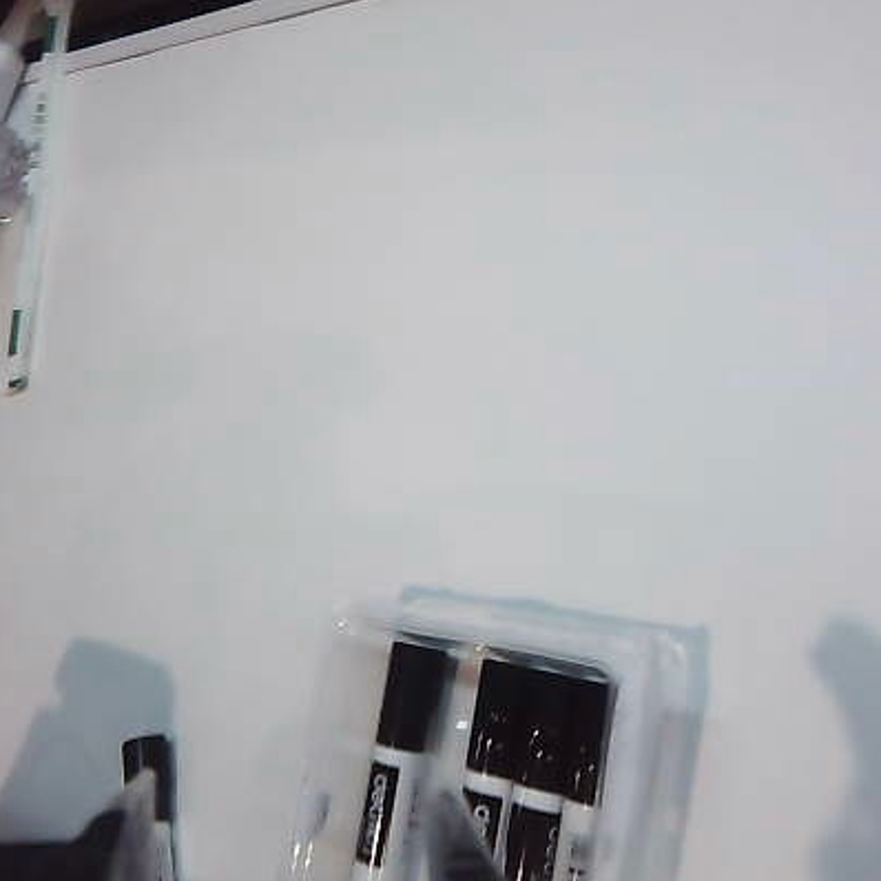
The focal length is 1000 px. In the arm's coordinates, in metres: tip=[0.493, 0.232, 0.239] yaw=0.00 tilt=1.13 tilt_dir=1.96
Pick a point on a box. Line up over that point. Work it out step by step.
Box: pixel (667, 758)
Where the gripper would land: (871, 875)
Gap right in the picture ≈ -0.045 m
Gap up in the picture ≈ 0.027 m
Picture right, in the arm's axes = (cos(yaw), sin(yaw)) = (cos(0.00), sin(0.00)) = (1.000, 0.000)
Picture up, in the arm's axes = (-sin(yaw), cos(yaw)) = (0.000, 1.000)
Move = gap right × picture right + gap up × picture up = -0.045 × (1.000, 0.000) + 0.027 × (0.000, 1.000) = (-0.045, 0.027) m
Target = tip + move = (0.493, 0.232) + (-0.045, 0.027) = (0.448, 0.259) m
Distance to move = √((-0.045)² + 0.027²) = 0.052 m
Lined up before the move (within 0.02 m)? 0.052 ≥ 0.02, so no
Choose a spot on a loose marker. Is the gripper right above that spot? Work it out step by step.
Loose marker: pixel (151, 760)
Where the gripper would land: (871, 875)
Gap right in the picture ≈ -0.241 m
Gap up in the picture ≈ 0.036 m
Picture right, in the arm's axes = (cos(yaw), sin(yaw)) = (cos(0.00), sin(0.00)) = (1.000, 0.000)
Picture up, in the arm's axes = (-sin(yaw), cos(yaw)) = (0.000, 1.000)
Move = gap right × picture right + gap up × picture up = -0.241 × (1.000, 0.000) + 0.036 × (0.000, 1.000) = (-0.241, 0.036) m
Target = tip + move = (0.493, 0.232) + (-0.241, 0.036) = (0.252, 0.268) m
Distance to move = √((-0.241)² + 0.036²) = 0.244 m
Lined up (within 0.02 m)? 0.244 ≥ 0.02, so no
